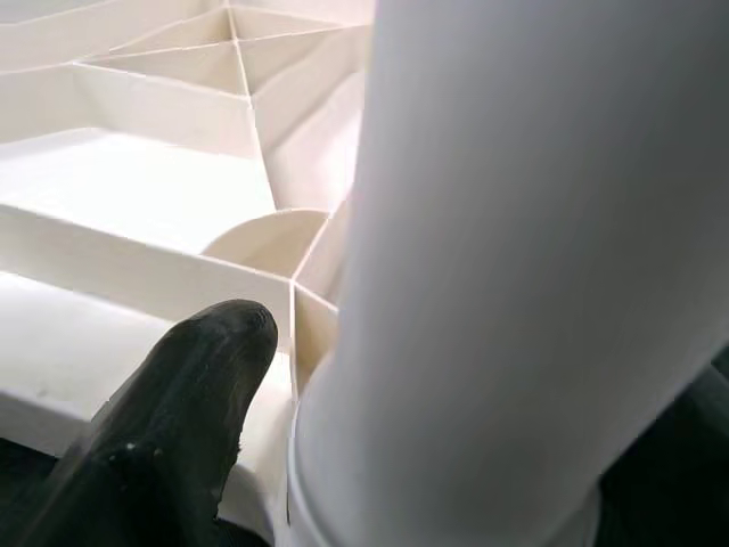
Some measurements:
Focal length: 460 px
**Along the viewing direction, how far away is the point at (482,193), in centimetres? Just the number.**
5

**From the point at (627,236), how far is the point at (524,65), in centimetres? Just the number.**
2

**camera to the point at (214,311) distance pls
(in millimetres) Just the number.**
87

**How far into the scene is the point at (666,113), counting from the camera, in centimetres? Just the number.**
4

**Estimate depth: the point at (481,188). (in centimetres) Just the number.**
5

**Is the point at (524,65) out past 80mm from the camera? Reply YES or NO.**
NO

